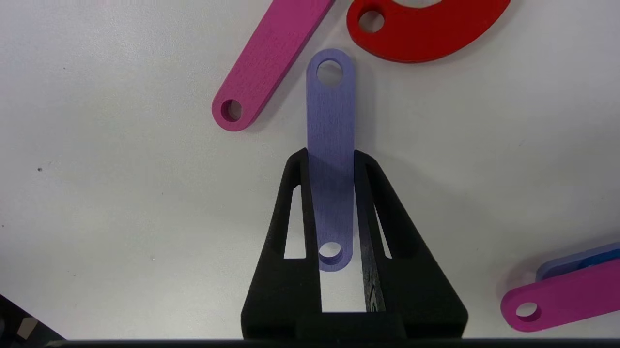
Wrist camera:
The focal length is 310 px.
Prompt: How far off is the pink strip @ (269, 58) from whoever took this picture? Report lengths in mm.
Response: 119 mm

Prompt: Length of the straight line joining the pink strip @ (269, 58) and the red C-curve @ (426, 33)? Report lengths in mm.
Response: 58 mm

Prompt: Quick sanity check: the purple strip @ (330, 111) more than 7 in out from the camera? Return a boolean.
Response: false

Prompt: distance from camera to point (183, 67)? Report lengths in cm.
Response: 13.1 cm

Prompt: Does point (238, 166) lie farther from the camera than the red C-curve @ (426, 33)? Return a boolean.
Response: true

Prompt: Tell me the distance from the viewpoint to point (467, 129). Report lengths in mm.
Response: 124 mm

